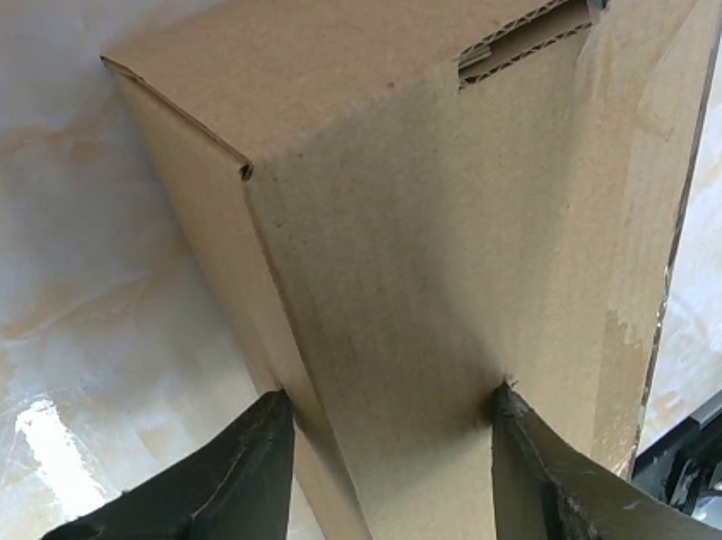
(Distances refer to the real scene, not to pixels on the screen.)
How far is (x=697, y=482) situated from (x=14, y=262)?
482 millimetres

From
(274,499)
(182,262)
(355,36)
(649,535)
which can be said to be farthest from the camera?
(182,262)

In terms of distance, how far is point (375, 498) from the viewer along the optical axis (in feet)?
0.418

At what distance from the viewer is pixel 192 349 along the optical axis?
150 millimetres

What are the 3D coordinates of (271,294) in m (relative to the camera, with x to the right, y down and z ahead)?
(-0.012, 0.004, 0.092)

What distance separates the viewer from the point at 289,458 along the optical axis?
0.133 m

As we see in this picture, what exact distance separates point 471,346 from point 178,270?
2.42 inches

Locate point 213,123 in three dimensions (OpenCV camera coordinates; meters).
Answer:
(-0.018, -0.018, 0.083)

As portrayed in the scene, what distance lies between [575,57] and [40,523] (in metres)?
0.143

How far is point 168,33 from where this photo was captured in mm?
111

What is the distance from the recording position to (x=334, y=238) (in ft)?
0.287

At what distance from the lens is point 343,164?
82mm

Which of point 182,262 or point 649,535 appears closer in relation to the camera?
point 649,535

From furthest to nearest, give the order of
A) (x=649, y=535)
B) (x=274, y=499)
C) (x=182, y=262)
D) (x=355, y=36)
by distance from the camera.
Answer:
(x=182, y=262), (x=274, y=499), (x=355, y=36), (x=649, y=535)

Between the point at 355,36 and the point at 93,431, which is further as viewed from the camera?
the point at 93,431

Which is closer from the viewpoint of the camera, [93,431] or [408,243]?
[408,243]

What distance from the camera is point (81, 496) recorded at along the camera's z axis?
0.491 ft

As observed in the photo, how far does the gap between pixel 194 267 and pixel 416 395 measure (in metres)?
0.054

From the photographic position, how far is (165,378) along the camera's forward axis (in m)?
0.149

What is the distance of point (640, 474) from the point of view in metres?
0.401

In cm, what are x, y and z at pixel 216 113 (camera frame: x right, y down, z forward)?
(-1.8, -1.9, 8.5)

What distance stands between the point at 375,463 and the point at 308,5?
3.09 inches

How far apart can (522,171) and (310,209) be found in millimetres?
39
